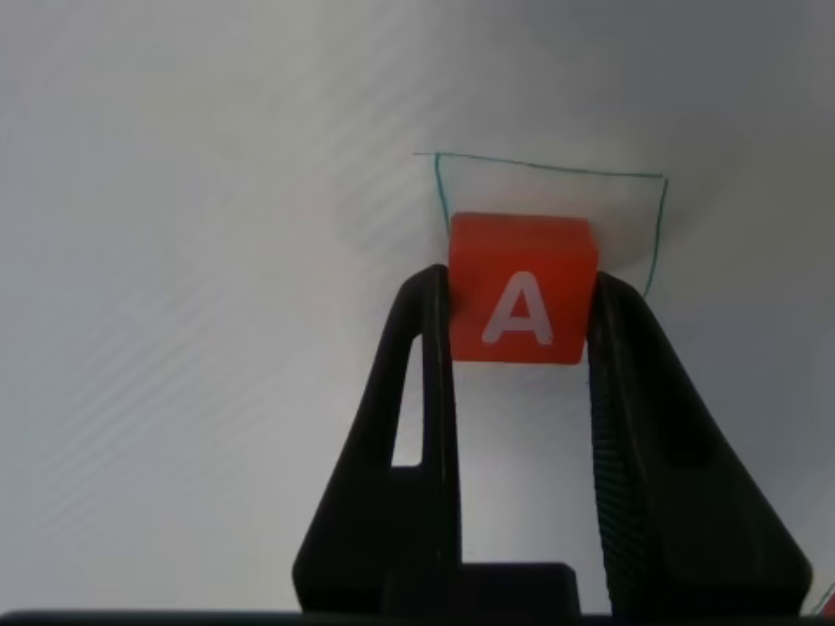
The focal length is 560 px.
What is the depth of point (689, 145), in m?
0.112
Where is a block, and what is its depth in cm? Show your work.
Position in the image: (524, 258)
Edges: (523, 216), (523, 362)
Size in pixels = 362 - 216 = 146 px
Physical size ≈ 3.2 cm
Distance from the camera = focal length × physical size / size in pixels = 560 × 3.2 / 146 = 12.3 cm
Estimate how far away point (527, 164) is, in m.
0.116
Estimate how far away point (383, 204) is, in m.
0.123
